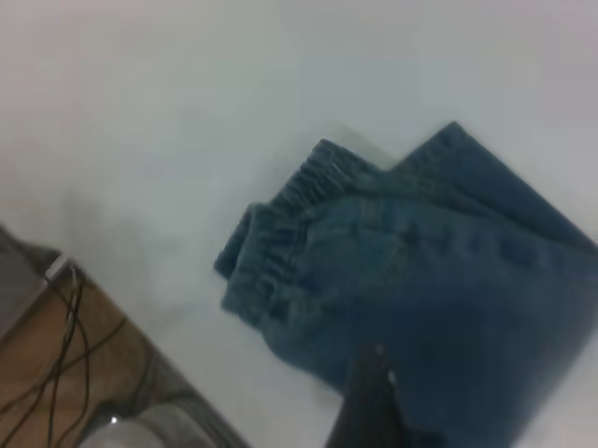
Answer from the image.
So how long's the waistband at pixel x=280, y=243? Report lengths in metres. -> Around 0.096 metres.
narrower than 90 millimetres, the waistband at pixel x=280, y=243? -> Yes.
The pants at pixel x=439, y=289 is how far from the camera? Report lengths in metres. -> Around 0.459 metres.
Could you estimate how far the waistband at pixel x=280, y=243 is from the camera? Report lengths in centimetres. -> Around 48.9 centimetres.
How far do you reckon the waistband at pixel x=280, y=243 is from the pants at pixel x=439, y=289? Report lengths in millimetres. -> Around 137 millimetres.
